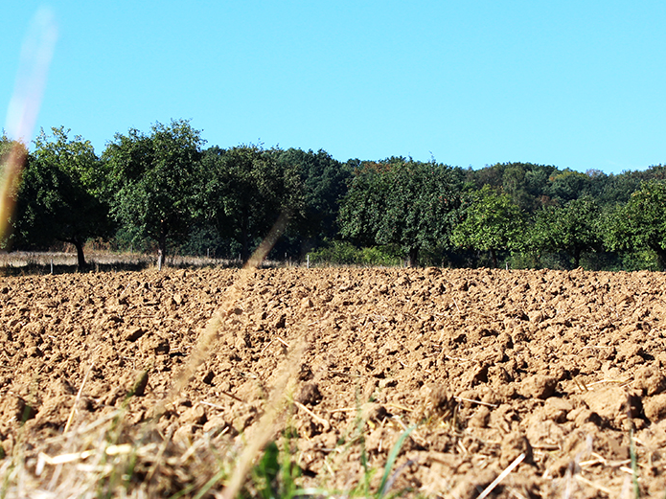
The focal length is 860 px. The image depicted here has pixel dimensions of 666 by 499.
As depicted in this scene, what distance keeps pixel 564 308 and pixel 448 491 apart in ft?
25.3

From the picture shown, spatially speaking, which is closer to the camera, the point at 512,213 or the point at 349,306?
the point at 349,306

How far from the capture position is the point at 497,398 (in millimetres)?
5586

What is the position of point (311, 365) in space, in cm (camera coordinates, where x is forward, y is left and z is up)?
(672, 17, -91)

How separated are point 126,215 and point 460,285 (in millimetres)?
23198

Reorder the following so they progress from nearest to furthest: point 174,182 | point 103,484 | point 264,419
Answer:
point 103,484, point 264,419, point 174,182

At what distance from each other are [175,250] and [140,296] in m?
37.4

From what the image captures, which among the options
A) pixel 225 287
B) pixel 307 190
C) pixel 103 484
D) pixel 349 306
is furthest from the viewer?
pixel 307 190

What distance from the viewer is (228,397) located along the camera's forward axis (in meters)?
5.70

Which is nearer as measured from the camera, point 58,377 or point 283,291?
point 58,377

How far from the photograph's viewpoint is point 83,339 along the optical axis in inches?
347

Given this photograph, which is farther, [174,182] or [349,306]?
[174,182]

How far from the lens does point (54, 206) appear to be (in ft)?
97.2

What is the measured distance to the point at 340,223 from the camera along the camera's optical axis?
50.5 metres

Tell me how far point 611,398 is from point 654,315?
4.82 meters

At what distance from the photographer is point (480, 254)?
55772 millimetres

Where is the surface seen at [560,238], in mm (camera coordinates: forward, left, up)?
(42521, -11247, 515)

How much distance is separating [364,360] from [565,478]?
334 cm

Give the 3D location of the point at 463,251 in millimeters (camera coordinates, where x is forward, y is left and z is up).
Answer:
(56952, -8655, -136)

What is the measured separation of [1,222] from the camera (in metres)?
27.0

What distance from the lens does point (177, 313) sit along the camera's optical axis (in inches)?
415

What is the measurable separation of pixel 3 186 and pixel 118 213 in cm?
820

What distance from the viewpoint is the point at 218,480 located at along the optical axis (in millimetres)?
2446
